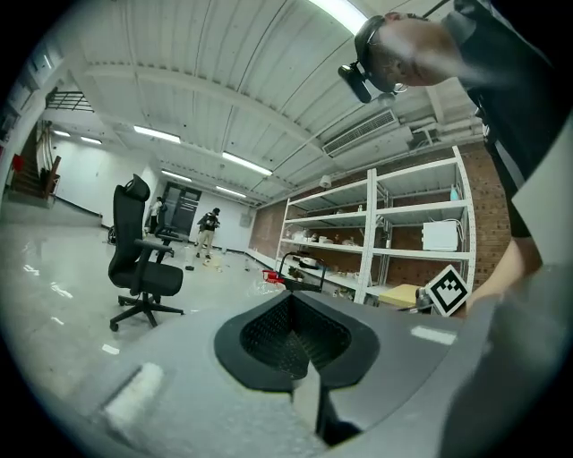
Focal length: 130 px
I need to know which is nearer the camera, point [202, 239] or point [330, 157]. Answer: Point [330, 157]
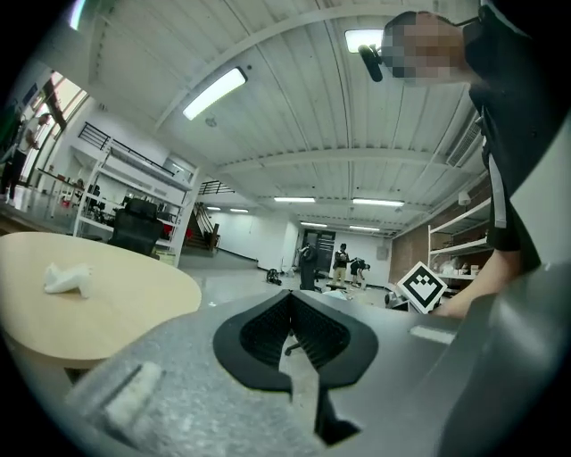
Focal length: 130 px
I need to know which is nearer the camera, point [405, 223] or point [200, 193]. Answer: Point [405, 223]
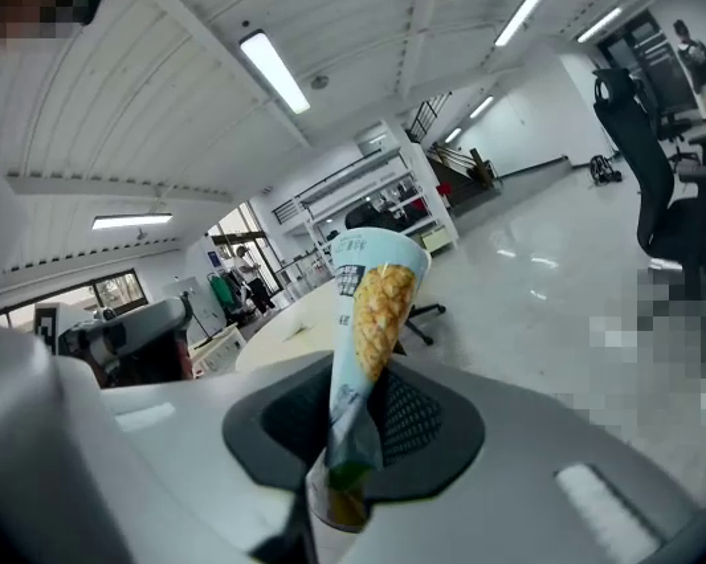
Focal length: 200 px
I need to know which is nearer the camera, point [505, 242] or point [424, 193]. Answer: Point [505, 242]
